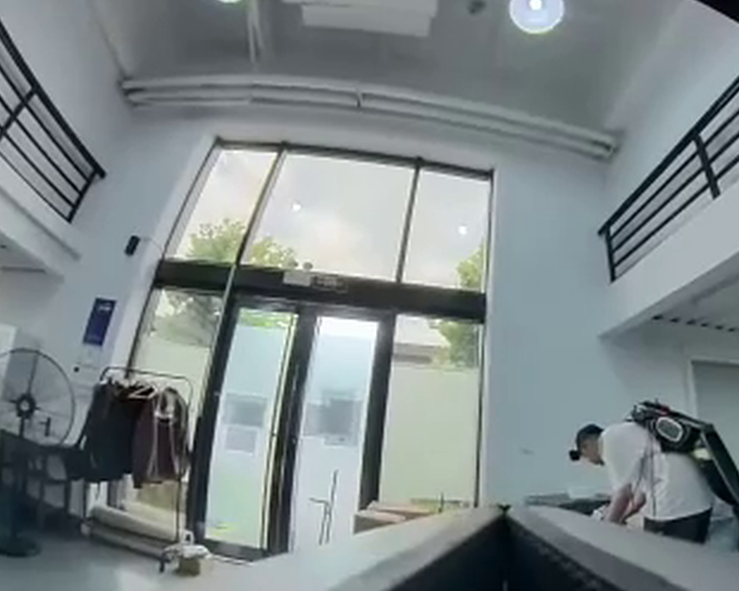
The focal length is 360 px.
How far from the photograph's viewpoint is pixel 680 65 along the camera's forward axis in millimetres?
2264

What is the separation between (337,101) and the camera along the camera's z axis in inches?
158.95

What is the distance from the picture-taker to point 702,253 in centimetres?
172.6

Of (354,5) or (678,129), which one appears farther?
(354,5)

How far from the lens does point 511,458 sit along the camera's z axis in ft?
9.026

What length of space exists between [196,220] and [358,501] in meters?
3.502

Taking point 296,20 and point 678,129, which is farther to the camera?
point 296,20

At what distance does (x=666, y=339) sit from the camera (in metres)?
2.908

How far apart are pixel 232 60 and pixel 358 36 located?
172.1 cm

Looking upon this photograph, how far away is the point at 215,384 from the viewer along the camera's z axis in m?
3.524

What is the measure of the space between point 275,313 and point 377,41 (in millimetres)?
3501

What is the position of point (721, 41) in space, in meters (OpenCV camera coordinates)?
(2.629, -2.291, 1.697)

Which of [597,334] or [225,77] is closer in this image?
[597,334]

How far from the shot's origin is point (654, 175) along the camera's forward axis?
249.3 centimetres

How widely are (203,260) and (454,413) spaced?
10.036ft

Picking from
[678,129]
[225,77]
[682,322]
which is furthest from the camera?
[225,77]

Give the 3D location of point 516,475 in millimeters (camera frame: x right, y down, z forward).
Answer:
(1185, 1580, 2692)

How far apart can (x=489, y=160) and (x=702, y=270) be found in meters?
2.800

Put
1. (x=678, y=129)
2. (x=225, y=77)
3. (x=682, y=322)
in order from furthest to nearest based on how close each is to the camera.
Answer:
(x=225, y=77) > (x=682, y=322) > (x=678, y=129)

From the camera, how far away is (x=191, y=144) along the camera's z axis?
441.0 centimetres

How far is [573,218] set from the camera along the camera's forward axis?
3576mm

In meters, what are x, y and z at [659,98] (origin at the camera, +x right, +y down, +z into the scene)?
(2.724, -2.145, 2.615)

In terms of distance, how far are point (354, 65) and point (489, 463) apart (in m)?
4.883
